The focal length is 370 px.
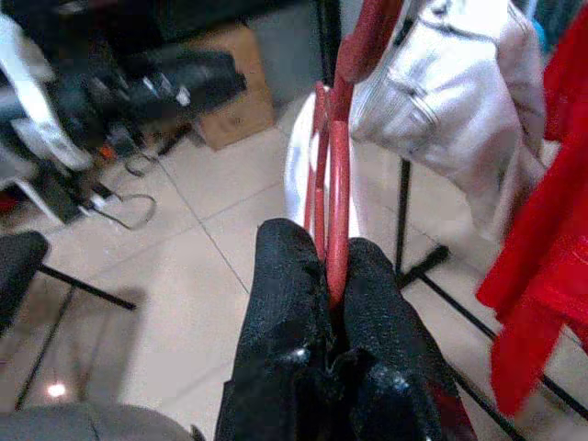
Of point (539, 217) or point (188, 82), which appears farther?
point (539, 217)

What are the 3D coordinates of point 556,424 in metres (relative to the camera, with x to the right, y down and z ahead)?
(0.570, 0.446, 0.784)

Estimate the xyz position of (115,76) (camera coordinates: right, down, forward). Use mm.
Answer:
(-102, -81, 214)

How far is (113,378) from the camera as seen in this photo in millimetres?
1001

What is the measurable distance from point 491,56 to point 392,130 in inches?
6.19

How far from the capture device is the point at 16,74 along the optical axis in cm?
19.4

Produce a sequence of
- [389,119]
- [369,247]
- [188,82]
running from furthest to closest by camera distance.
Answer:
[389,119], [188,82], [369,247]

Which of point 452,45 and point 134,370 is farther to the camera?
point 134,370

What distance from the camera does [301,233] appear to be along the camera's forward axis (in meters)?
0.087

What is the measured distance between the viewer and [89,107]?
0.690 ft

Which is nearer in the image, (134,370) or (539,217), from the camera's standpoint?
(539,217)

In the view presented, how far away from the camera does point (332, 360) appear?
0.063 meters

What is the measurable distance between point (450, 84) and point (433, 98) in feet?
0.084

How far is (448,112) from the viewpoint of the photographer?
17.39 inches

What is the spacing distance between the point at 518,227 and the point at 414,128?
0.206 meters

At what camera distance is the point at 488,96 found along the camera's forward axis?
41.0 cm

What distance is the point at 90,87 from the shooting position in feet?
0.686

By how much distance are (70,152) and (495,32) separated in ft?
1.323

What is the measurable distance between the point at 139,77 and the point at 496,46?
1.164 feet

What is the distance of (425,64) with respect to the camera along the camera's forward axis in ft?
1.413

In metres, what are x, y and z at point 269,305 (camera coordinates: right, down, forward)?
(-0.004, 0.015, 0.064)

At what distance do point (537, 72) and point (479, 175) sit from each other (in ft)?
0.458

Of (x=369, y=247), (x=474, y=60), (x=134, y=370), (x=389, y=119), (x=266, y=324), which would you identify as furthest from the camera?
(x=134, y=370)
